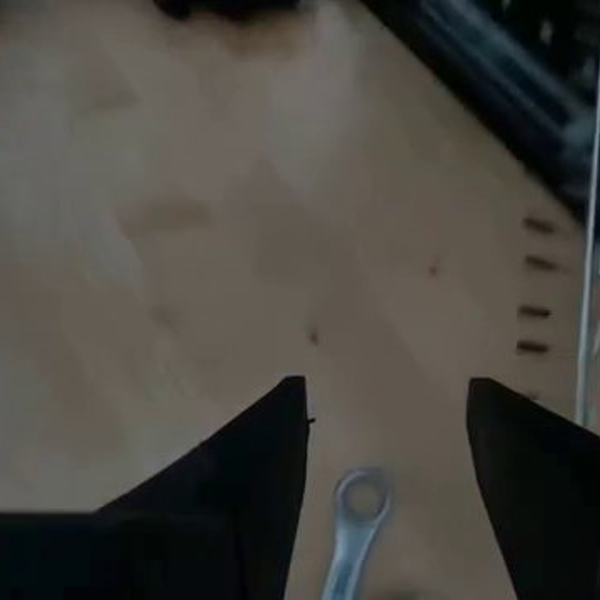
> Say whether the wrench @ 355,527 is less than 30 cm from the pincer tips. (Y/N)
Y
